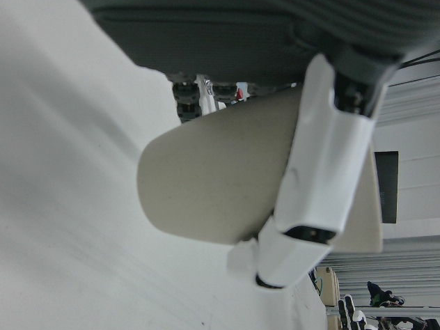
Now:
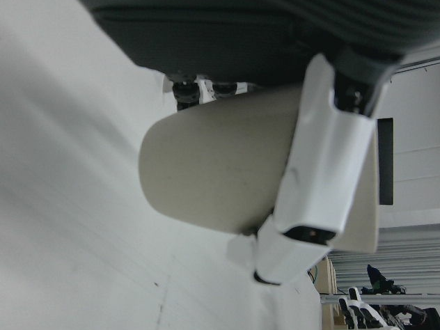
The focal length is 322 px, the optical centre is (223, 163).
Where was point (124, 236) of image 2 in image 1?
[181, 282]
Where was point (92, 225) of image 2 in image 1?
[160, 277]
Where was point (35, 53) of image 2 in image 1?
[120, 141]
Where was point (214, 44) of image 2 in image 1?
on the gripper
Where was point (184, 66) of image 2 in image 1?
on the gripper
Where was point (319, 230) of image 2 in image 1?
on the gripper
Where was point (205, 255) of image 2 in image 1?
[236, 286]
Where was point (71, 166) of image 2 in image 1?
[145, 231]
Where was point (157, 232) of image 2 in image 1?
[202, 274]
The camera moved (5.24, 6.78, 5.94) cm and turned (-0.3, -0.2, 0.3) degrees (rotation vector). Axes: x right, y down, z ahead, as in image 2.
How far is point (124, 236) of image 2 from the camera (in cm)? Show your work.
Same point in image 1: (181, 282)
Lens distortion: small
With the camera's turn undone = (181, 282) rotated by (0.3, 0.2, -0.3) degrees = (183, 280)
Parallax in x = 183 - 124 = 59 px
Pixels from centre = 183 - 223 = -40 px
Depth = (focal length * move right - pixels from centre * move ahead) / parallax = (322 * 5.24 - (-40) * 5.94) / 59 = (1687.28 - (-237.6)) / 59 = 1924.88 / 59 = 32.6 cm
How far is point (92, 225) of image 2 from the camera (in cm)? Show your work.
Same point in image 1: (160, 277)
Lens distortion: small
With the camera's turn undone = (160, 277) rotated by (0.3, 0.2, -0.3) degrees = (162, 275)
Parallax in x = 162 - 92 = 70 px
Pixels from centre = 162 - 223 = -61 px
Depth = (focal length * move right - pixels from centre * move ahead) / parallax = (322 * 5.24 - (-61) * 5.94) / 70 = (1687.28 - (-362.34)) / 70 = 2049.62 / 70 = 29.3 cm
